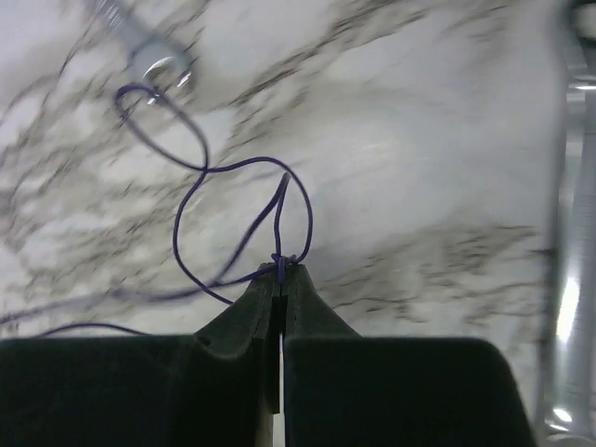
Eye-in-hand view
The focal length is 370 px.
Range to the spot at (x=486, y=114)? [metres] 0.159 m or so.
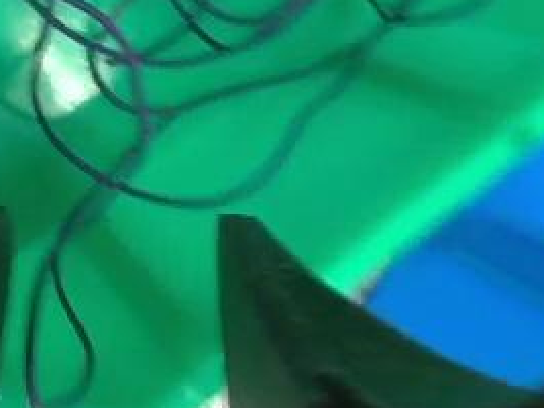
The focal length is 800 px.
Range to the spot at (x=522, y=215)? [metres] 0.276 m or so.
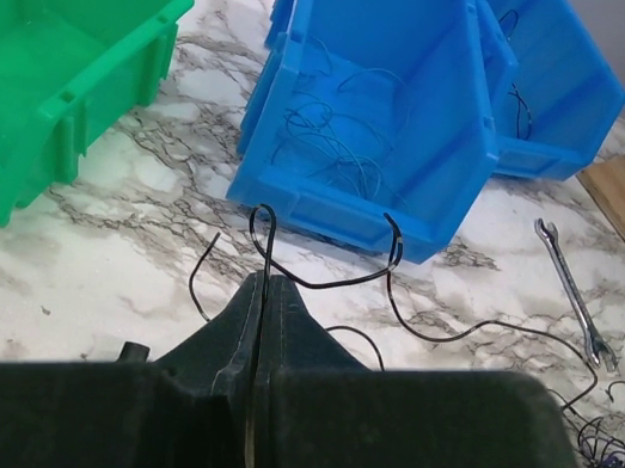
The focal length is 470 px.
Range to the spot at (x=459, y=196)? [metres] 0.310 m or so.
